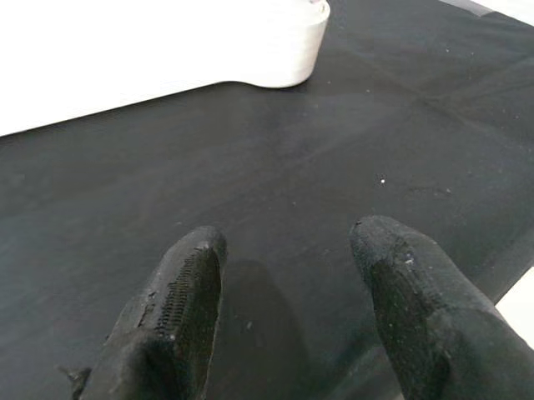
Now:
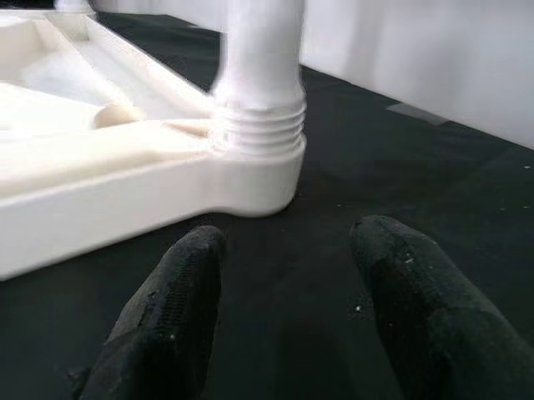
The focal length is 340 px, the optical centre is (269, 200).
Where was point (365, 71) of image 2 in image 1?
out of view
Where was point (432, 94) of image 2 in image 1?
out of view
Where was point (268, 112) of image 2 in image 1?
out of view
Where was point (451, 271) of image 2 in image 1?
on the gripper
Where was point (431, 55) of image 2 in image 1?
out of view
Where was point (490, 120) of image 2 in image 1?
out of view
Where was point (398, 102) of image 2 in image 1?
out of view
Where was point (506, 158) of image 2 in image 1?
out of view
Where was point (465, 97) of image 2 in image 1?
out of view
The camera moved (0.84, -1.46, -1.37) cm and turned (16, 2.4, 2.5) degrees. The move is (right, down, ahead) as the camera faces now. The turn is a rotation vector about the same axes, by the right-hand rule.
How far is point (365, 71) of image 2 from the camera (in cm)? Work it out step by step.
In image 1: out of view, so can't triangulate
Estimated depth ≈ 48.4 cm
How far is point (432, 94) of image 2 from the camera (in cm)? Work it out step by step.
In image 1: out of view, so can't triangulate
Estimated depth ≈ 41.8 cm
